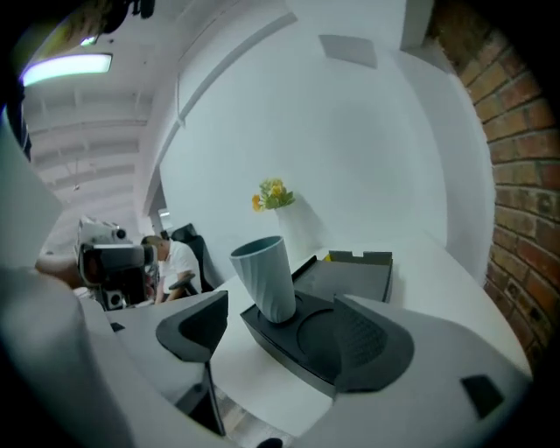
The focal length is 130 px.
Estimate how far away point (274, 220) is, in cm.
69.2
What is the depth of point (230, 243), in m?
0.945
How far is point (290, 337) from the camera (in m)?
0.146
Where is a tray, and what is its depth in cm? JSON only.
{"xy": [346, 278], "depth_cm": 24.5}
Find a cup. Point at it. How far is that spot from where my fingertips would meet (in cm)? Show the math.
Where the fingertips would meet: pixel (271, 288), depth ≈ 10.7 cm
Cup: pixel (267, 278), depth ≈ 15.5 cm
Forward = object depth - fingertip depth = 15.5 - 10.7 = 4.8 cm
Right of the fingertips ≈ -0.8 cm
Down from the fingertips ≈ 1.1 cm
Total distance = sqrt(forward^2 + right^2 + down^2) = sqrt(4.8^2 + (-0.8)^2 + 1.1^2) = 5.0 cm
